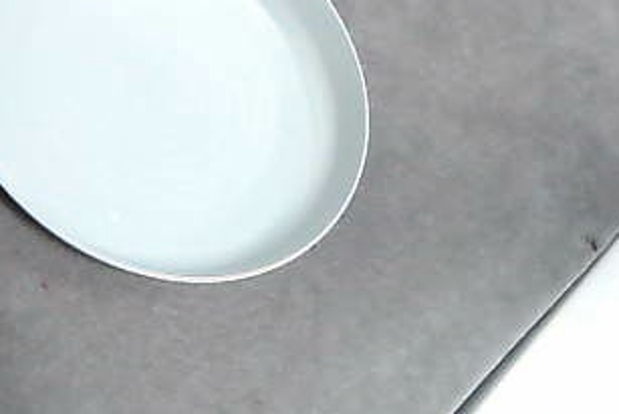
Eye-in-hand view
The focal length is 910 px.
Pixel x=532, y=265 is 0.0 cm above the table.
